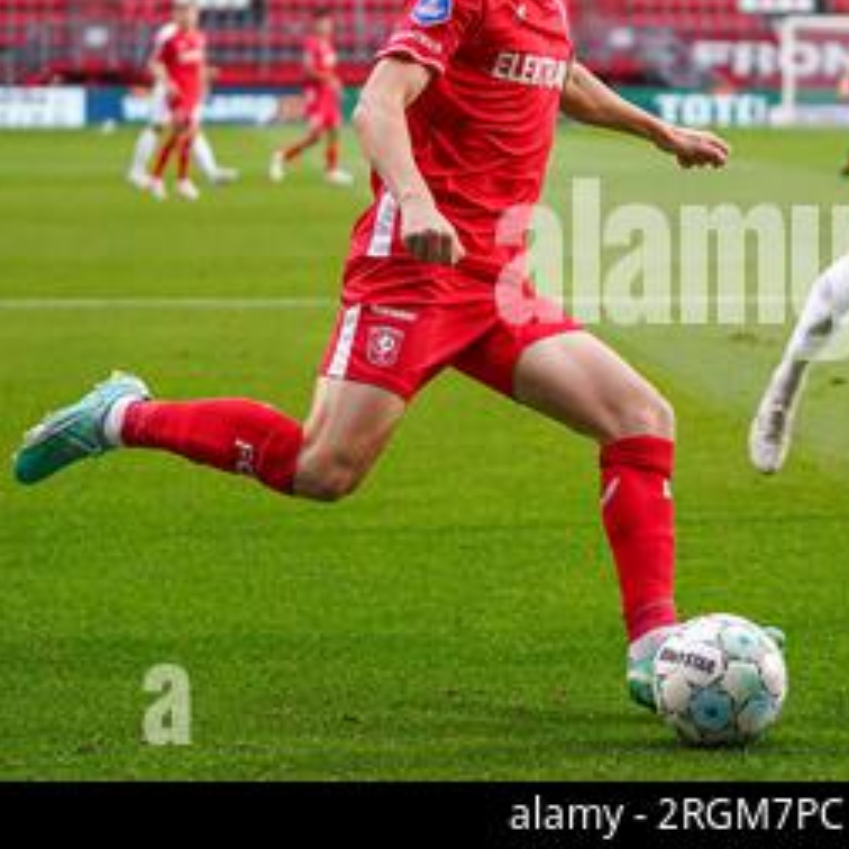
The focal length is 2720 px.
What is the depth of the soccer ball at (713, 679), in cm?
600.0
